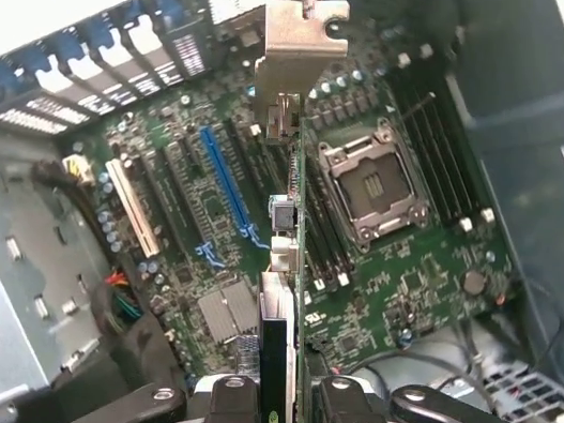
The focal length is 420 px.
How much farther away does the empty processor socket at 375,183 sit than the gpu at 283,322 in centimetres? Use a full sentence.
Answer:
The extra depth of the empty processor socket at 375,183 over the gpu at 283,322 is 24.1 centimetres.
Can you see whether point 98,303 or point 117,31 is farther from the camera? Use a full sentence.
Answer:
Comparing how far point 98,303 and point 117,31 are from the camera, the farther is point 98,303.
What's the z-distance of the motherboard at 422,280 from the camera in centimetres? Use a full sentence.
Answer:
Measured from the camera, the motherboard at 422,280 is 37.8 centimetres away.
